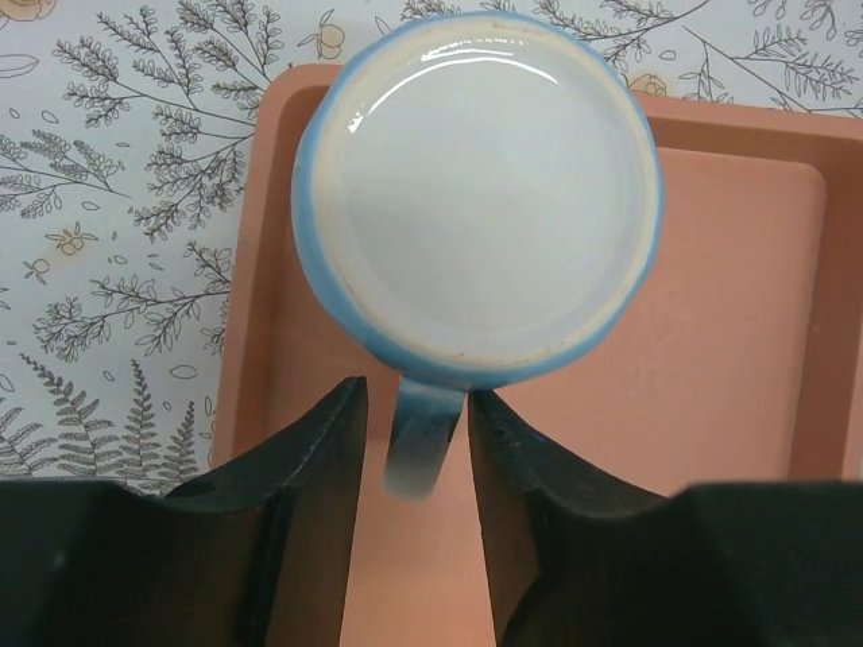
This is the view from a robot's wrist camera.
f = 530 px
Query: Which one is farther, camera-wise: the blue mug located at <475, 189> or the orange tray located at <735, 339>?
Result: My answer is the orange tray.
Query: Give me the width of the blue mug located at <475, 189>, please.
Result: Around 0.08 m, I'd say.
